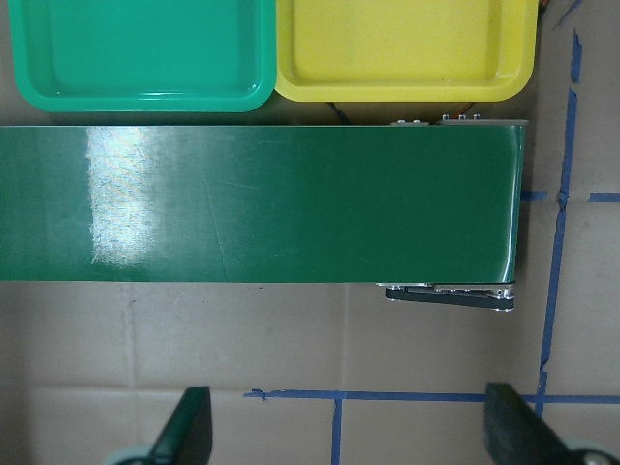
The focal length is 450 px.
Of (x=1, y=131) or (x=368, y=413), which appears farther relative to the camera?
(x=368, y=413)

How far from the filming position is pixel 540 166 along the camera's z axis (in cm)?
48.2

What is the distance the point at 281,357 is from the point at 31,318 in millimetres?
295

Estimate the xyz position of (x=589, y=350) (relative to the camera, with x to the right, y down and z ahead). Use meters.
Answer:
(0.318, 0.140, 0.517)

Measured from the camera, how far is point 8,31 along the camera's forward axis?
46.5 cm

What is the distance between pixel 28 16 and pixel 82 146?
0.505ft

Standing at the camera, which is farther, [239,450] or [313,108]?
[239,450]

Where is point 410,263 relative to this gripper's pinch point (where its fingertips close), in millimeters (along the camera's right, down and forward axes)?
(80, -28, 269)

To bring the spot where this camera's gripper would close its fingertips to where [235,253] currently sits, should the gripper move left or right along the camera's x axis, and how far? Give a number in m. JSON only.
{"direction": "left", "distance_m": 0.087}

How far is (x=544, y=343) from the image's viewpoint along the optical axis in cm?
51.7

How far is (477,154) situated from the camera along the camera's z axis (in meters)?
0.41

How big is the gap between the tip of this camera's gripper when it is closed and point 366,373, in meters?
0.39

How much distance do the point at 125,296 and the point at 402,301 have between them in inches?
12.49

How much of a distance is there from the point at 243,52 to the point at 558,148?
34.9cm

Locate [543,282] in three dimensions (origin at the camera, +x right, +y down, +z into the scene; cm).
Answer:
(25.7, 6.0, 50.4)

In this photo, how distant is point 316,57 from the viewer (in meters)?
0.46

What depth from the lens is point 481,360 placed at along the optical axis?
1.710 ft

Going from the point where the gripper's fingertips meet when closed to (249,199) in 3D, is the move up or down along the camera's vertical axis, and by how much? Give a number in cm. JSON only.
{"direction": "up", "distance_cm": 8.9}

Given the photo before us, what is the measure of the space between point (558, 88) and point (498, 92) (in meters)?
0.08

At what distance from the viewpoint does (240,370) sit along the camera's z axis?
0.53m

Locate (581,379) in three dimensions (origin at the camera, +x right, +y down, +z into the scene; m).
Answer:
(0.313, 0.176, 0.523)

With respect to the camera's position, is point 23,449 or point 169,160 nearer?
point 169,160

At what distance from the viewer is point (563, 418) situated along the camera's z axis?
533 mm

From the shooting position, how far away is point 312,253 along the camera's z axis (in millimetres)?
429

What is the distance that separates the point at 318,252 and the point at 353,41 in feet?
0.73
